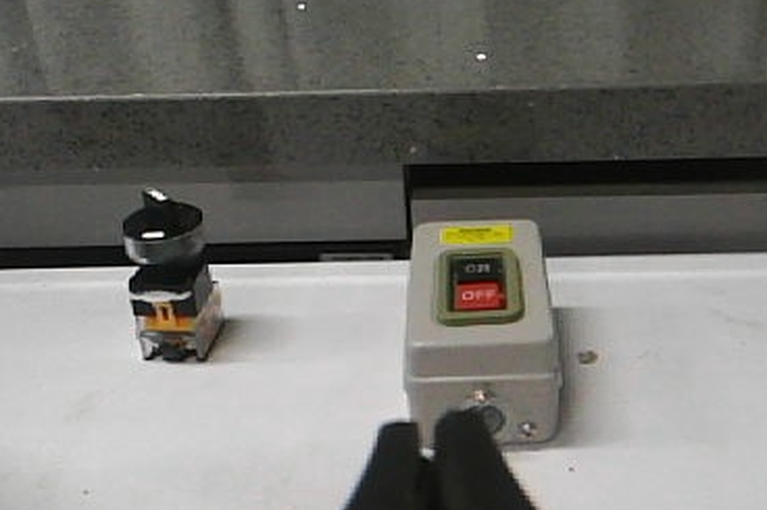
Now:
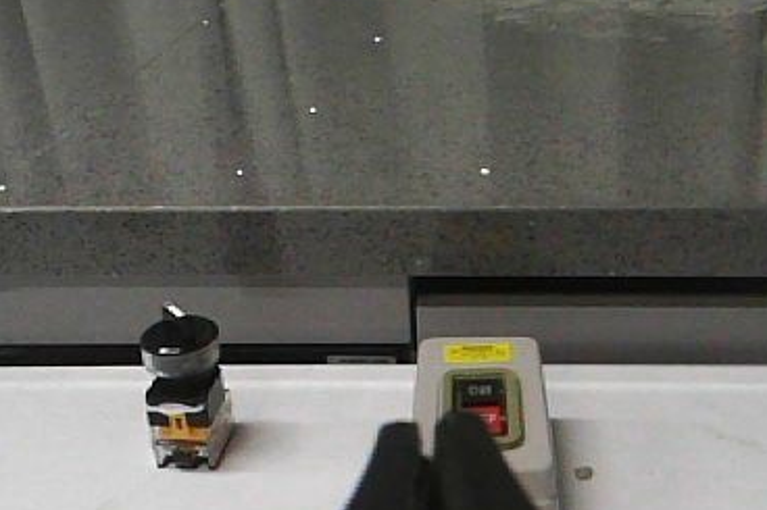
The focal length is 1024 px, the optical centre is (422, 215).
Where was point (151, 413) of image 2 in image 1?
[134, 302]
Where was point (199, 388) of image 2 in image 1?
[184, 275]
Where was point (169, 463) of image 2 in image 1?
[156, 355]
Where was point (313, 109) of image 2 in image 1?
[302, 6]
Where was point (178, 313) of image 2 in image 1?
[160, 197]
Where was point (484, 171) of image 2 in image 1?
[481, 57]
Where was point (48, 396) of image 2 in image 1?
[31, 296]
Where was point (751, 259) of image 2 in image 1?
[761, 137]
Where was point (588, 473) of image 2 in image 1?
[592, 357]
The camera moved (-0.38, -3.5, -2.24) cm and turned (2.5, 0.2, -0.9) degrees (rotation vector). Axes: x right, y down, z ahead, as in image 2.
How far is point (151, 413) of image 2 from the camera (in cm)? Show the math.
In image 1: (134, 302)
Lens distortion: small
Corrected for the turn = (134, 302) rotated by (-2.5, -0.2, 0.9) degrees = (127, 343)
Disparity in y = 343 - 413 = -70 px
Pixels from centre = 343 - 215 = 128 px
Depth = (focal length × move down - pixels from centre × move ahead) / disparity = (1024 × (-3.5) - 128 × (-2.24)) / (-70) = (-3584 - (-286.72)) / (-70) = -3297.28 / (-70) = 47.1 cm
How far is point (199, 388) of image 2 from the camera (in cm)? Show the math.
In image 1: (184, 275)
Lens distortion: small
Corrected for the turn = (184, 275) rotated by (-2.5, -0.2, 0.9) degrees = (178, 316)
Disparity in y = 316 - 388 = -72 px
Pixels from centre = 316 - 215 = 101 px
Depth = (focal length × move down - pixels from centre × move ahead) / disparity = (1024 × (-3.5) - 101 × (-2.24)) / (-72) = (-3584 - (-226.24)) / (-72) = -3357.76 / (-72) = 46.6 cm
